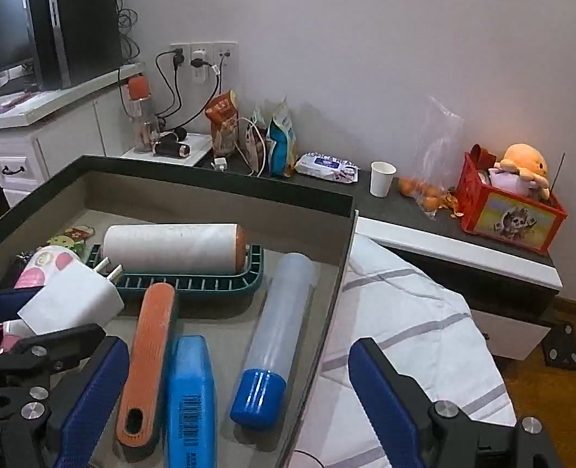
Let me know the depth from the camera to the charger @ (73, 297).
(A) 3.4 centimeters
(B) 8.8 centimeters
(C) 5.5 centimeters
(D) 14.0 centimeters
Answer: (D) 14.0 centimeters
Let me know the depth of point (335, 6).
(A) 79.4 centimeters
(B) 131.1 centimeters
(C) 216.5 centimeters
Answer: (A) 79.4 centimeters
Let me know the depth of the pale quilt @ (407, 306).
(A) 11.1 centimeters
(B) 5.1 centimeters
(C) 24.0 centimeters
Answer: (C) 24.0 centimeters
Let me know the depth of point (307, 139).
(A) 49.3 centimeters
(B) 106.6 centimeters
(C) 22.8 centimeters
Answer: (B) 106.6 centimeters
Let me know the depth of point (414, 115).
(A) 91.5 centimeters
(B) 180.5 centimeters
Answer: (A) 91.5 centimeters
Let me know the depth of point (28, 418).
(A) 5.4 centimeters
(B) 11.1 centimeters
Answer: (A) 5.4 centimeters
